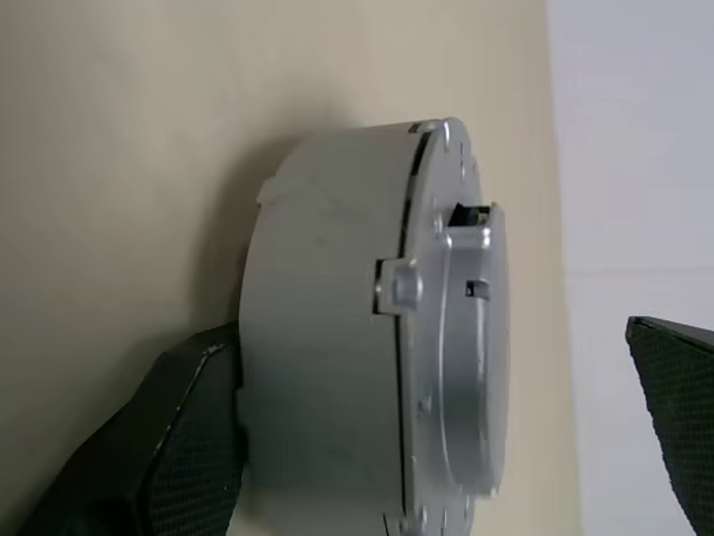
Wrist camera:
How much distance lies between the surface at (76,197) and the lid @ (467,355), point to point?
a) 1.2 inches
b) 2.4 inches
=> b) 2.4 inches
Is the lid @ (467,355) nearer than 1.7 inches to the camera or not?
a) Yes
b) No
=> b) No
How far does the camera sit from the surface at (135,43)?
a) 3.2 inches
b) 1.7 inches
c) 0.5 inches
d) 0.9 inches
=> a) 3.2 inches
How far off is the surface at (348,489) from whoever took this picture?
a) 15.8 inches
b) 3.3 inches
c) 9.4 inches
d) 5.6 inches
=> b) 3.3 inches
